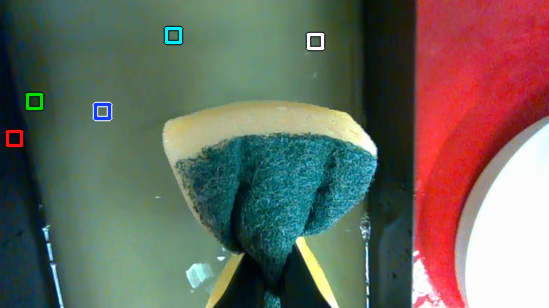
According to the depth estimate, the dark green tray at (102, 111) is 14.2 cm from the camera.
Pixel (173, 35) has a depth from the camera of 14.1 cm.
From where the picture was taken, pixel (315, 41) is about 14.9 cm away.
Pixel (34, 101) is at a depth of 13.7 cm.
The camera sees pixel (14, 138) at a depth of 13.1 cm.
